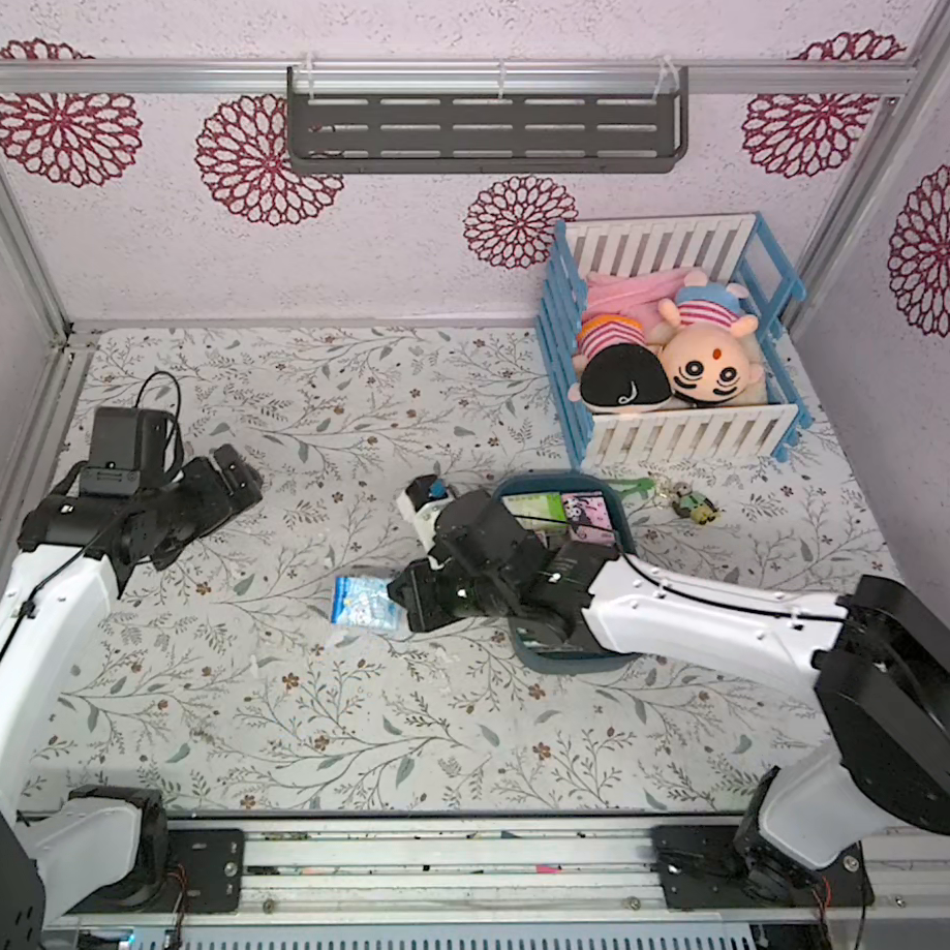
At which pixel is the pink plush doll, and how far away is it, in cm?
(618, 371), 103.0 cm
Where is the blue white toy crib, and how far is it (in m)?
(583, 246), 1.098 m
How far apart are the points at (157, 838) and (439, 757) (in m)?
0.30
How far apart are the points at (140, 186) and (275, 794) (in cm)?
80.3
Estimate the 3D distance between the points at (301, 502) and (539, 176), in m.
0.57
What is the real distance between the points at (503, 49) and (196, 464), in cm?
62.5
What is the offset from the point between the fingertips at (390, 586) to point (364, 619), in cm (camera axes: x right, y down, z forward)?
-2.8, 3.5, -0.6
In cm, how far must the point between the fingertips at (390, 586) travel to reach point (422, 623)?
11.4
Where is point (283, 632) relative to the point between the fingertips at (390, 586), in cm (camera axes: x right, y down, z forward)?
-12.7, 7.3, 7.4
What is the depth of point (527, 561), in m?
0.67
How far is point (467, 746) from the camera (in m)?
0.83
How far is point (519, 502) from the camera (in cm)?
96.0
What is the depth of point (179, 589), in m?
0.95
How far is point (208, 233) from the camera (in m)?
1.15
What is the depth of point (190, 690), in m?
0.87
